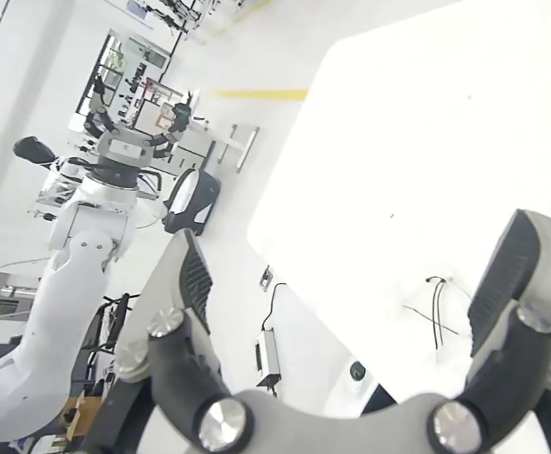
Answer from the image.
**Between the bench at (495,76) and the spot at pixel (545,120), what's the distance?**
about 11 centimetres

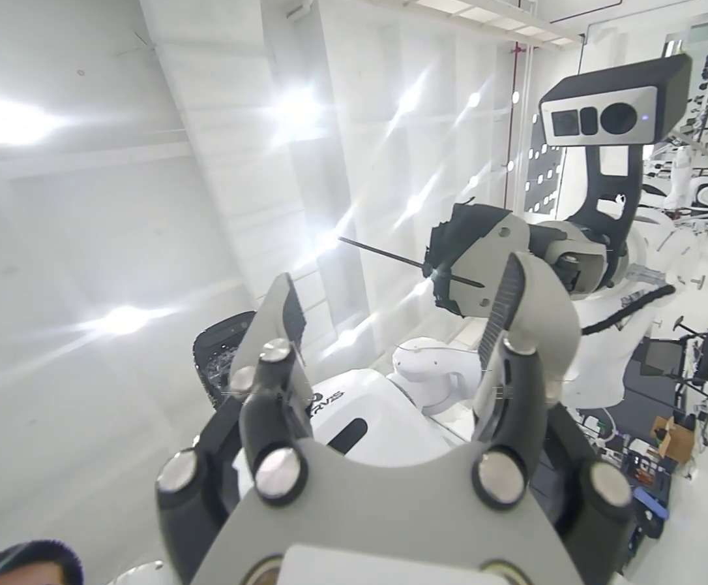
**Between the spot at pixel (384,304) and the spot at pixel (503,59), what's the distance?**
about 463 centimetres

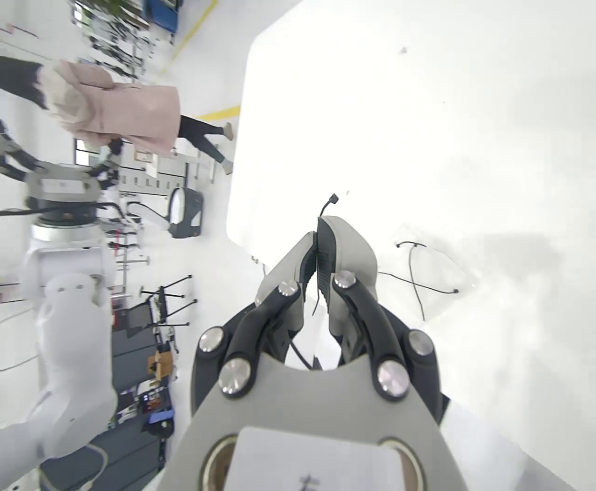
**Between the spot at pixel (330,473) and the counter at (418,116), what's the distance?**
about 33 centimetres

